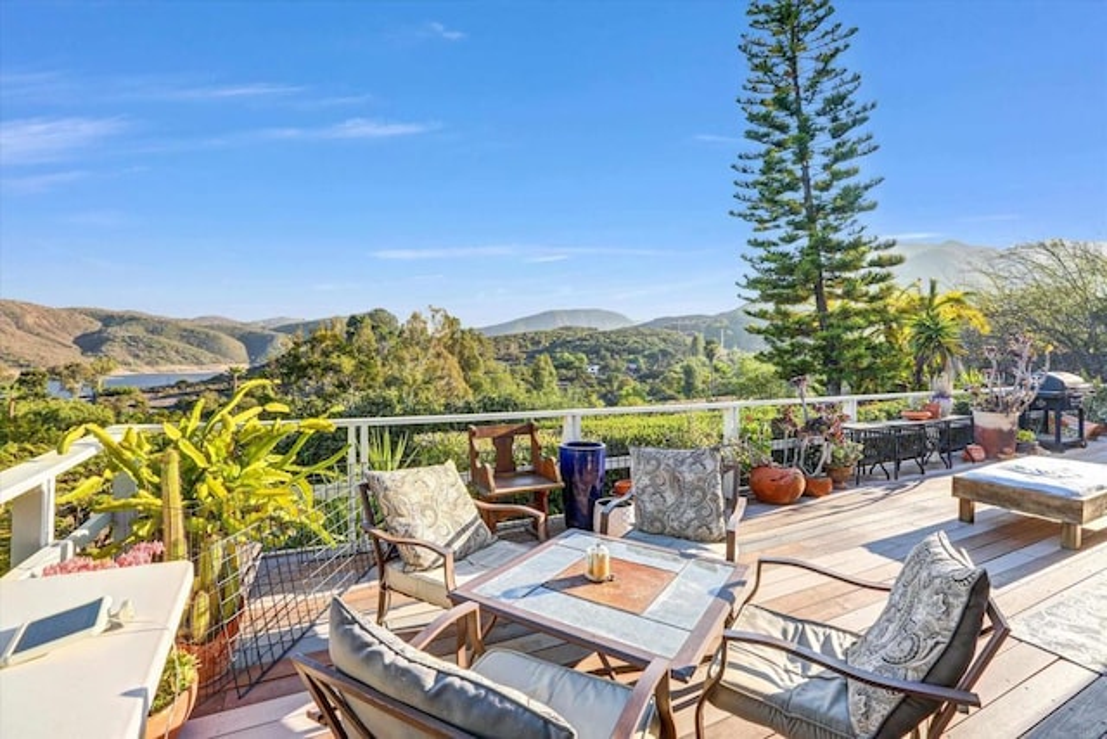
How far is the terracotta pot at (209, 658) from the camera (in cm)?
223.8
